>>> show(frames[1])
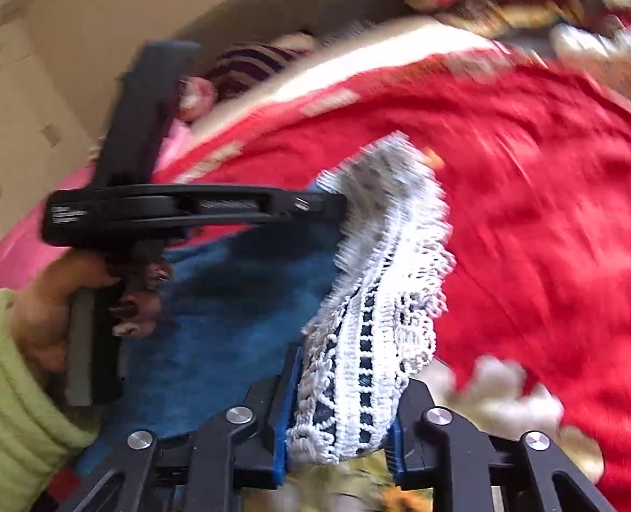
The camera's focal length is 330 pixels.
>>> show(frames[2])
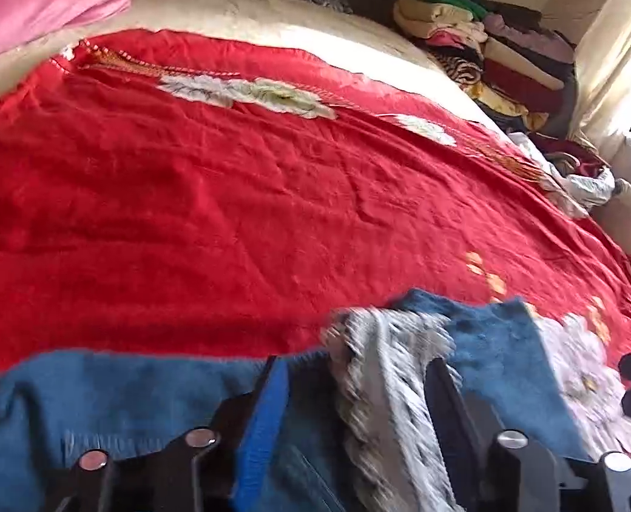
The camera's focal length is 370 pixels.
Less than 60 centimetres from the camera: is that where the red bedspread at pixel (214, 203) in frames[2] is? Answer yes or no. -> yes
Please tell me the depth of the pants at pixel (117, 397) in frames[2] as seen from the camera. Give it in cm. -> 11.3 centimetres from the camera.
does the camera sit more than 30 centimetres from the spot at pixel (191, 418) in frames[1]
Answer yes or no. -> no
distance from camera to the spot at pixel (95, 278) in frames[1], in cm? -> The camera is 13.3 centimetres from the spot at pixel (95, 278) in frames[1].
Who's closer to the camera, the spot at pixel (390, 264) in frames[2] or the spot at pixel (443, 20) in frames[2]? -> The closer one is the spot at pixel (390, 264) in frames[2].
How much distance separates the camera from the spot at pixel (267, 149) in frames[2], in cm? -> Around 31.1 centimetres.
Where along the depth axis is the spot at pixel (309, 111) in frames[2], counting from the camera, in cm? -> Approximately 40.7 centimetres.
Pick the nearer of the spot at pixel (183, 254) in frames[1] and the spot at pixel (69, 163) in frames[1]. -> The closer one is the spot at pixel (183, 254) in frames[1].
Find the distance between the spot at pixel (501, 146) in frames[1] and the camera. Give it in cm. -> I'd say 21.8 centimetres.
